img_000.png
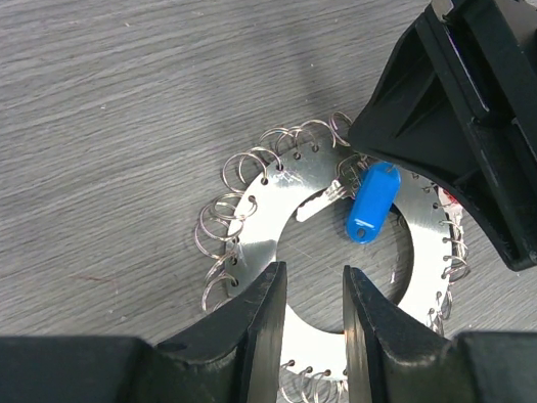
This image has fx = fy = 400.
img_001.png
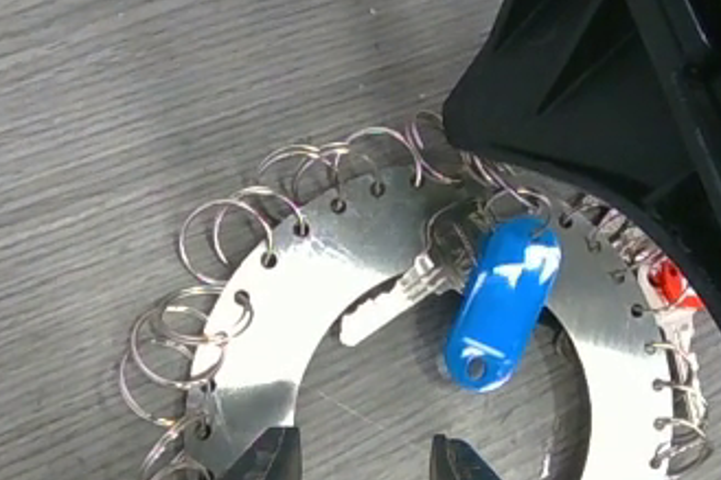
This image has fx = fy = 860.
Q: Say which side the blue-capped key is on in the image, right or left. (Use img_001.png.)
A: right
